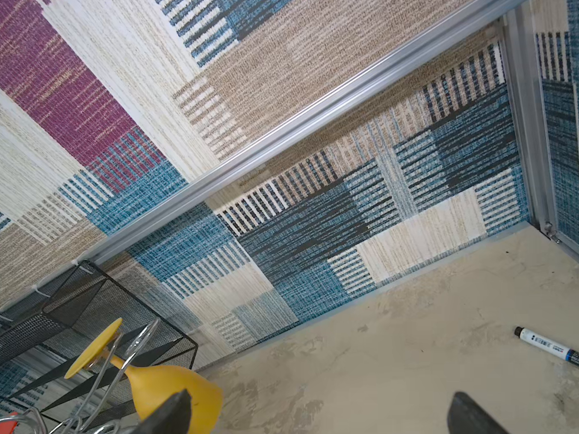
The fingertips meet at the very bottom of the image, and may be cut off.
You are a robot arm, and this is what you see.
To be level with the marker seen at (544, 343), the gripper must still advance 24 cm.
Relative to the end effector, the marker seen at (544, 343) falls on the right.
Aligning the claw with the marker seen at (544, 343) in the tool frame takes 31 cm to the right and 20 cm down.
